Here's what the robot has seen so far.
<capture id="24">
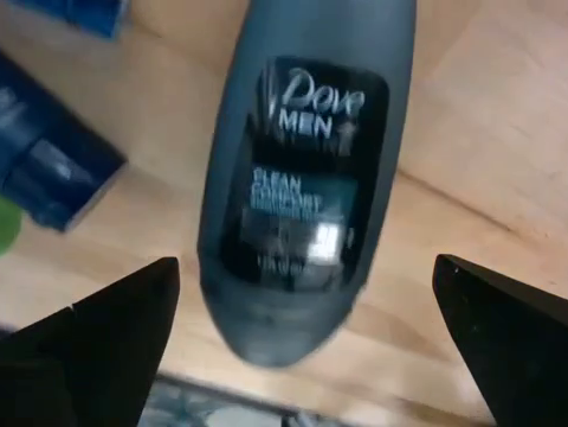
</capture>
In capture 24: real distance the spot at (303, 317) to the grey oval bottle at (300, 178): 0.036 m.
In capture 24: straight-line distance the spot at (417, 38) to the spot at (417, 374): 0.173 m.
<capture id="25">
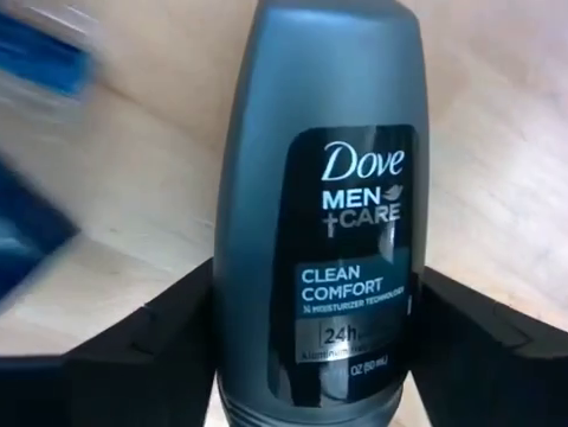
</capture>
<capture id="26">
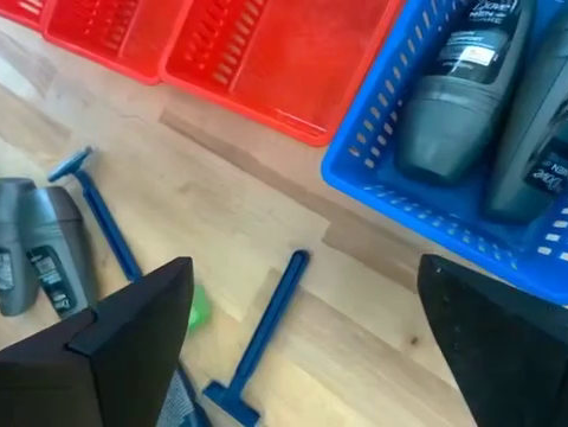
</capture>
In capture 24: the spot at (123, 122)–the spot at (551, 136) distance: 0.121 m.
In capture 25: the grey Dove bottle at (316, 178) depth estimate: 0.067 m.
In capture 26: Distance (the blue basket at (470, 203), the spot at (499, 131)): 0.041 m.
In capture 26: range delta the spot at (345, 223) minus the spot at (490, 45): 0.058 m.
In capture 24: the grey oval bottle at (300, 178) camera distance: 0.082 m.
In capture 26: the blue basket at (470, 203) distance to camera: 0.204 m.
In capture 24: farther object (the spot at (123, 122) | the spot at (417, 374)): The spot at (417, 374).
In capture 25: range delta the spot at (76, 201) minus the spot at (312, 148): 0.042 m.
